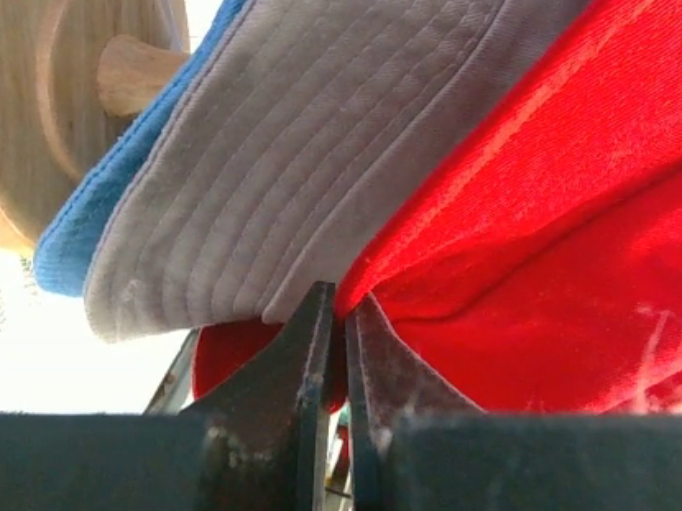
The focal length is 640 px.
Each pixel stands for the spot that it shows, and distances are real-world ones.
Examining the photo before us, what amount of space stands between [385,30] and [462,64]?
0.021 metres

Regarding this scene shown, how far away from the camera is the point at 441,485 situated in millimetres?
33

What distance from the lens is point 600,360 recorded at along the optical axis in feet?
0.610

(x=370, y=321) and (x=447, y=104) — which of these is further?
(x=447, y=104)

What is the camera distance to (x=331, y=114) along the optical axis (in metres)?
0.146

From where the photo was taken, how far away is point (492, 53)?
0.147 m

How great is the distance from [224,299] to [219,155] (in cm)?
4.0

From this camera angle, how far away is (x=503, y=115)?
141 millimetres

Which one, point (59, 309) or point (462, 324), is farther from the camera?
point (59, 309)

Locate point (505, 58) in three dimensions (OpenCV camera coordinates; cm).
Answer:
(3.9, -4.7, 14.8)

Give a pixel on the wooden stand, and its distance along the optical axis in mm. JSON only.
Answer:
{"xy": [4, 53], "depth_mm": 198}

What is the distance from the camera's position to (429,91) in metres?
0.149

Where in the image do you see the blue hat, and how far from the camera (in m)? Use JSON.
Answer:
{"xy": [94, 242], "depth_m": 0.163}

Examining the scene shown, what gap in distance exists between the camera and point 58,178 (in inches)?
9.09

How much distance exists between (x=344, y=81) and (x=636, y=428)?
4.71 inches

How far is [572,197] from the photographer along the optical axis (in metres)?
0.172

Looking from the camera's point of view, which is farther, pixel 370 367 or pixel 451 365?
pixel 451 365

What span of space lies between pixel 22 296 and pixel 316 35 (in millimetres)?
192

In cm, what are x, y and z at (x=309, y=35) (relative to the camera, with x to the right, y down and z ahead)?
(-0.7, -4.7, 13.4)

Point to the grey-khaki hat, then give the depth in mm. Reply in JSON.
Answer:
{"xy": [365, 86], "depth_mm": 145}
